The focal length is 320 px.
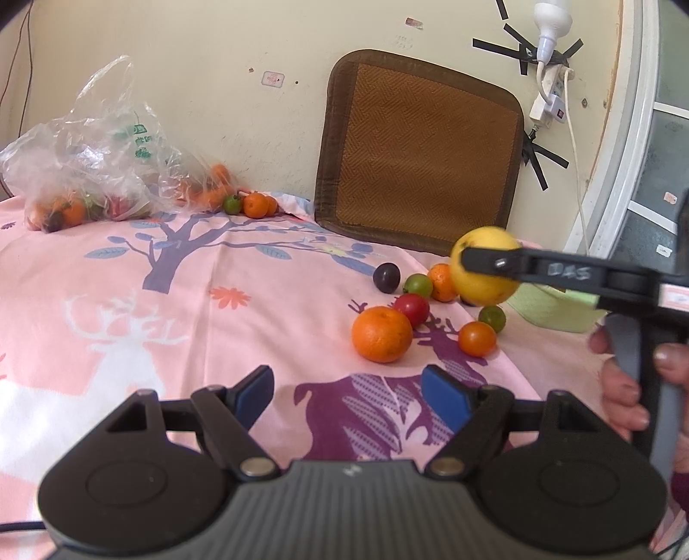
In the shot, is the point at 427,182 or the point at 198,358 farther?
the point at 427,182

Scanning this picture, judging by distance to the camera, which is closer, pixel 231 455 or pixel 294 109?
pixel 231 455

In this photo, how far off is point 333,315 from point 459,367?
0.106 m

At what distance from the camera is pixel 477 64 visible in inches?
17.57

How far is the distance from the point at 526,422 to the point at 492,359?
181 mm

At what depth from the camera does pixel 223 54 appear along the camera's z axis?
0.370m

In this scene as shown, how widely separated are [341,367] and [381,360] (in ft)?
0.090

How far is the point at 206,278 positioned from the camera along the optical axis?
0.244 m

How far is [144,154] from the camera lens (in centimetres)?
32.9

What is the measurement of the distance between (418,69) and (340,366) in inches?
19.60

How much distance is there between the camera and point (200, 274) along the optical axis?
0.816 ft

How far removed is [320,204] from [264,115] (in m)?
0.180

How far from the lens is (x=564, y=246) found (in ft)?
2.295

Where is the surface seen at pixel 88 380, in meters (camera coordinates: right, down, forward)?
(-0.143, 0.046, 0.126)

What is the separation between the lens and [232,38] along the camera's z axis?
0.359 m

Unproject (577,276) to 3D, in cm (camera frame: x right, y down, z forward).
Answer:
(11.3, -1.0, 13.2)

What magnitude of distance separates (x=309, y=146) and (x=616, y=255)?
2.335ft

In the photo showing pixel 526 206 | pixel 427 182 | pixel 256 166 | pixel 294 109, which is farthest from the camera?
pixel 526 206

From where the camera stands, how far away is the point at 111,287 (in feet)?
0.647

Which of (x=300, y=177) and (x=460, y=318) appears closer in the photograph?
(x=460, y=318)

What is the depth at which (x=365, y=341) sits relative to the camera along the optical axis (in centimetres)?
20.4

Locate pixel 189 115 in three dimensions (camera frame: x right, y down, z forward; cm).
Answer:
(-26.3, -29.3, 41.1)

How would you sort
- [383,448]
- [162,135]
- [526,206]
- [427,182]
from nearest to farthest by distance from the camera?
[383,448], [162,135], [427,182], [526,206]
